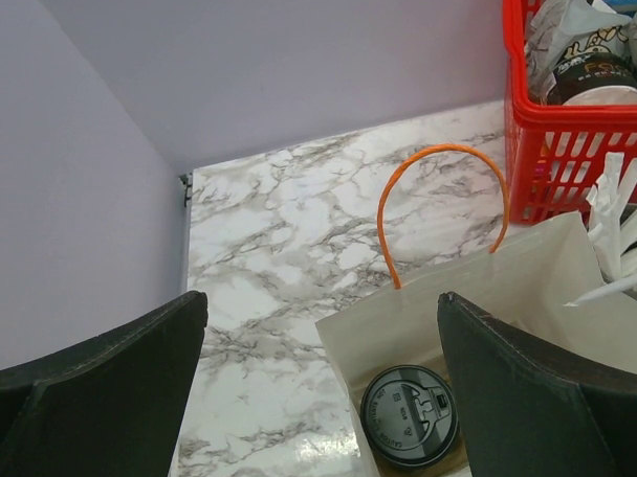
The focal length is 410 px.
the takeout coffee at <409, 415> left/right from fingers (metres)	0.070 right
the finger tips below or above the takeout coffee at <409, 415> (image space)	above
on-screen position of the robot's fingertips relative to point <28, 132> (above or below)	below
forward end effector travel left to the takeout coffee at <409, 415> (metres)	0.039
